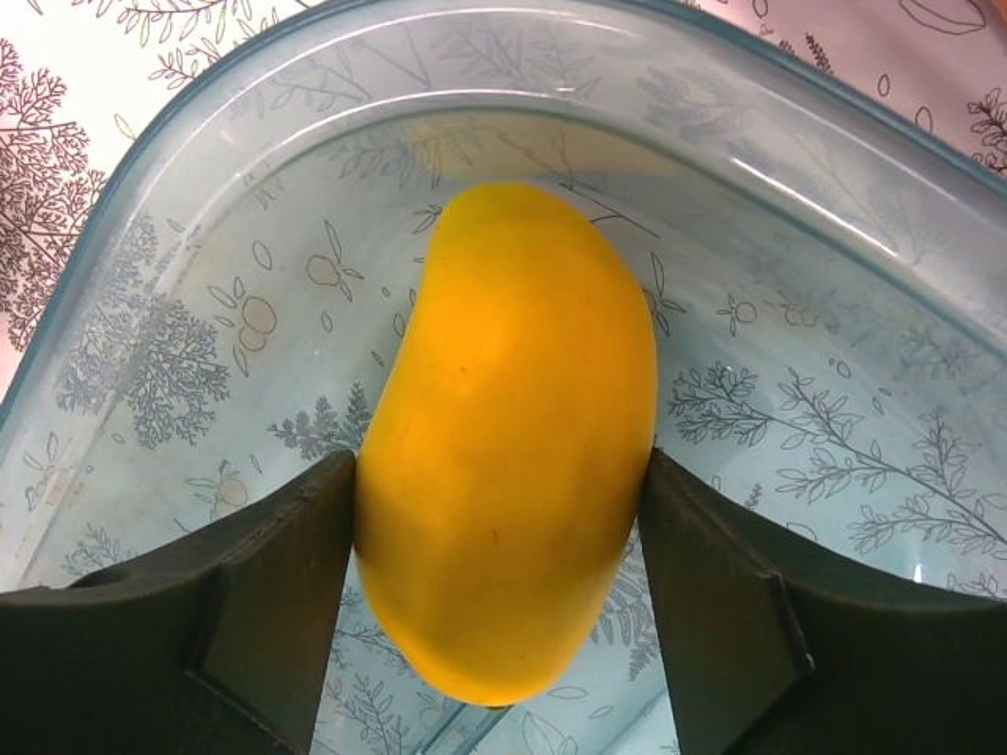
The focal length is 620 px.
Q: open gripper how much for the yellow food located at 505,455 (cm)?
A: 5.8cm.
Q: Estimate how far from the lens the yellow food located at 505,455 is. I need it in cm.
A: 11.6cm.
